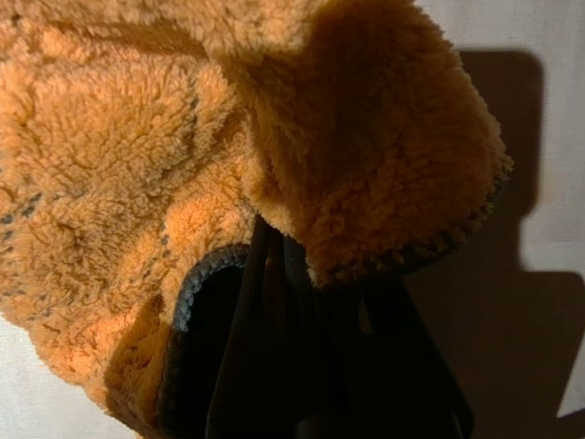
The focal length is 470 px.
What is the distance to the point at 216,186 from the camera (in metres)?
0.124

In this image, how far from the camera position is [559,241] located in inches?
5.35

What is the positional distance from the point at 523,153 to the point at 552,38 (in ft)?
0.099

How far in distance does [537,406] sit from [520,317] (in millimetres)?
37

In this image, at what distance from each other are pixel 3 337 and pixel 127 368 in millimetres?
49

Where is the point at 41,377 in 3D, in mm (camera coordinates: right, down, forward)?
(-79, 50, 144)

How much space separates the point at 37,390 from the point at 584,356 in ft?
0.572

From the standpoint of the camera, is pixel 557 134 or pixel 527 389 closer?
pixel 557 134

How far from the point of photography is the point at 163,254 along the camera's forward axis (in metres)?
0.125

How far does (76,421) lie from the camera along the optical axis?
14.8 cm

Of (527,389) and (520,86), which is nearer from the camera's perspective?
(520,86)

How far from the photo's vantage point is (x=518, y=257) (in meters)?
0.139

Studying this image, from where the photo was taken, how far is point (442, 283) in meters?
0.144

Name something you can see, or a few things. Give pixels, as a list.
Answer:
- cloth (116, 114)

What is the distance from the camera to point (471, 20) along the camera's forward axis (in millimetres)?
120

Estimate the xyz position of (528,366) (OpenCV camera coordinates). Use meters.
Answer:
(0.076, 0.047, 0.154)

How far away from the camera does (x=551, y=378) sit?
155mm
